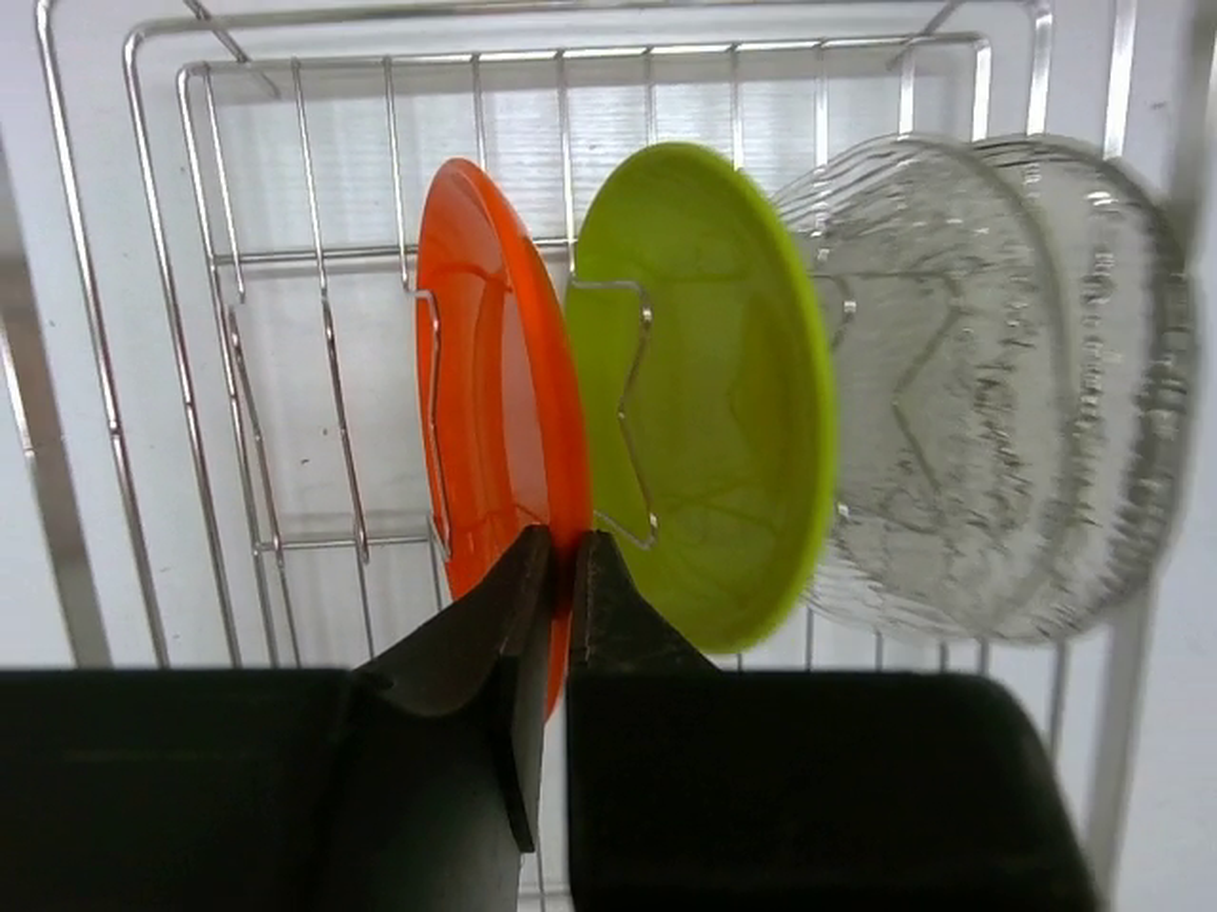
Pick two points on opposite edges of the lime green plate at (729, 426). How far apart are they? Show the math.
Actual span: about 13.6 cm
Opposite edges: (669, 143), (744, 646)
Apparent span = sqrt((744 - 669)^2 + (646 - 143)^2) = 509 px
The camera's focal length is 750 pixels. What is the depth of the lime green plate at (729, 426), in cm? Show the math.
Depth = focal length * actual span / apparent span = 750 * 13.6 / 509 = 20.0 cm
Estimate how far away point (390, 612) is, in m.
0.32
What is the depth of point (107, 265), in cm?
28.2
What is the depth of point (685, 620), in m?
0.23
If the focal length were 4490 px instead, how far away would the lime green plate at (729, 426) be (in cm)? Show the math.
Depth = focal length * actual span / apparent span = 4490 * 13.6 / 509 = 120.0 cm
